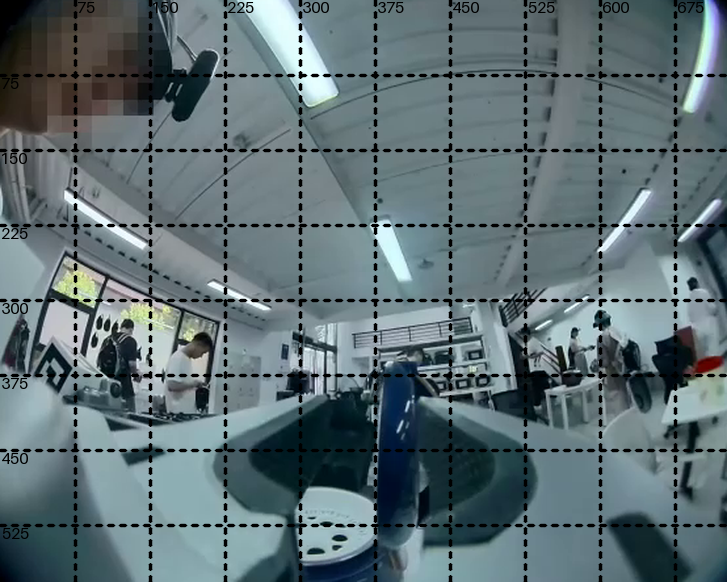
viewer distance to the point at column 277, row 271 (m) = 2.85
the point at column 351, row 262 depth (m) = 2.71
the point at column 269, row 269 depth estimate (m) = 2.82
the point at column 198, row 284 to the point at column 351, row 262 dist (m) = 2.82
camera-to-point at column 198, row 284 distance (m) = 3.03
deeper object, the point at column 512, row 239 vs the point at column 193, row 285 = point at column 193, row 285
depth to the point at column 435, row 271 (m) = 3.02
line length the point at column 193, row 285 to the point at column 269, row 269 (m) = 1.77
